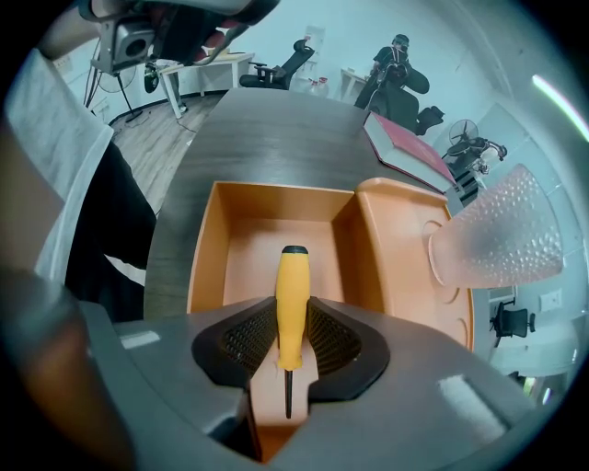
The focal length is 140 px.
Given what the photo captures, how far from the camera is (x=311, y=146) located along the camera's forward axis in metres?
0.21

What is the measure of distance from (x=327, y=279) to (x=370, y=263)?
5.2 cm

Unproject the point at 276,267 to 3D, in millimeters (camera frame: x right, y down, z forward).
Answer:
(-18, 34, 125)

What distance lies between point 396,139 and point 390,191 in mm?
235

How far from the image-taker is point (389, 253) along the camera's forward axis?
0.08 meters

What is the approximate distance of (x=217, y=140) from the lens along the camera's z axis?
18.4cm

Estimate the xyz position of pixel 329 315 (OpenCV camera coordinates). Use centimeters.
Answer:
(2.1, 5.2, 7.6)

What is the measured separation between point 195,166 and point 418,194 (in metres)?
0.27

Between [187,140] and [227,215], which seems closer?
[227,215]

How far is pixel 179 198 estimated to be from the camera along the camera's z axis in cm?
13.5

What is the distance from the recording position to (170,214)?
126 millimetres

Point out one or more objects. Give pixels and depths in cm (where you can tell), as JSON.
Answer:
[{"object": "orange container", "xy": [268, 230], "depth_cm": 13.7}, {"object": "clear dimpled cup", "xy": [497, 240]}, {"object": "screwdriver", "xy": [291, 303], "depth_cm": 10.0}]

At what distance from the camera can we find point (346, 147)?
23.7 centimetres

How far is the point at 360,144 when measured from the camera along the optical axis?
25.5 centimetres

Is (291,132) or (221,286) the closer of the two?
(221,286)

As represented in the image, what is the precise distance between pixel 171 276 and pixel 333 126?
1.265 feet

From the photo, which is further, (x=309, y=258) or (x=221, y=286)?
(x=309, y=258)

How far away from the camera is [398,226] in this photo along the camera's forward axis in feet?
0.31
